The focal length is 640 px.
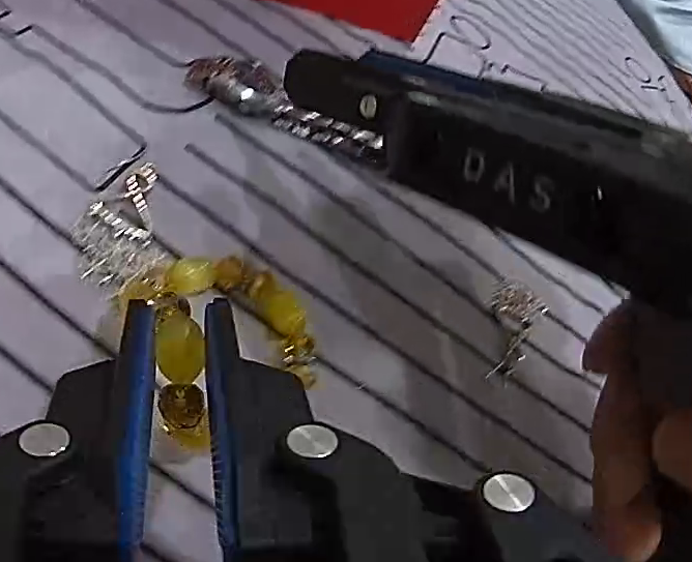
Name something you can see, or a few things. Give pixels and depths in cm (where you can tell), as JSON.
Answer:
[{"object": "silver flower chain", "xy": [113, 236]}, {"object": "yellow bead bracelet", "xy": [266, 308]}, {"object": "watch", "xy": [240, 86], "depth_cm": 21.5}]

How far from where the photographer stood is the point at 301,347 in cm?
18.4

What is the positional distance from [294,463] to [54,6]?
0.200 meters

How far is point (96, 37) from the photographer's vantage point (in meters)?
0.201

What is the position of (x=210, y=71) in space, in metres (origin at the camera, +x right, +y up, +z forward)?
(-0.047, 0.074, 0.213)

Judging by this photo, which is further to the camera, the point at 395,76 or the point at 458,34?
the point at 458,34

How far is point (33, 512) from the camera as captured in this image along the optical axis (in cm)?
6.4

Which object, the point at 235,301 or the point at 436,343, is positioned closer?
the point at 235,301

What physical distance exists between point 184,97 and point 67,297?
88 millimetres

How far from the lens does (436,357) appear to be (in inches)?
8.16

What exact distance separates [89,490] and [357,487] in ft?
0.103

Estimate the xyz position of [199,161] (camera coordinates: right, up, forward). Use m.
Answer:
(-0.047, 0.038, 0.198)

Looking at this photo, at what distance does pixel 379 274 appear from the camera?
21.2cm

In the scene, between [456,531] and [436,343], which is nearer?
[456,531]

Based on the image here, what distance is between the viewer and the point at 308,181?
216mm

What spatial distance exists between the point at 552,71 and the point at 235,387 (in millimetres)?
320

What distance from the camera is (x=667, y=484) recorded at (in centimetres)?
15.1

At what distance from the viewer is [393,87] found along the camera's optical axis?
157mm
